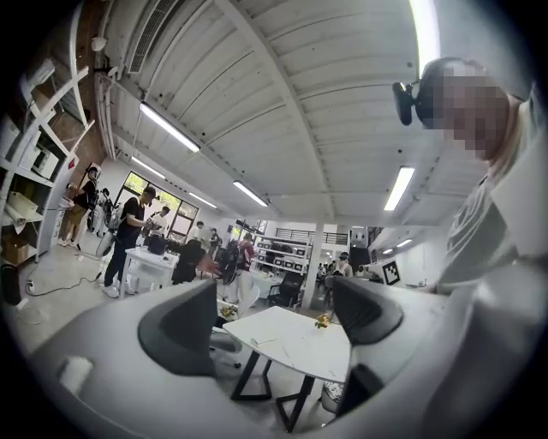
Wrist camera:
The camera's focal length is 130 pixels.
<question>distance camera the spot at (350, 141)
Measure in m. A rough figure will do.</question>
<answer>1.55</answer>
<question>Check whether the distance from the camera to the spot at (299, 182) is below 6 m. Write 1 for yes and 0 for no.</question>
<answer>1</answer>
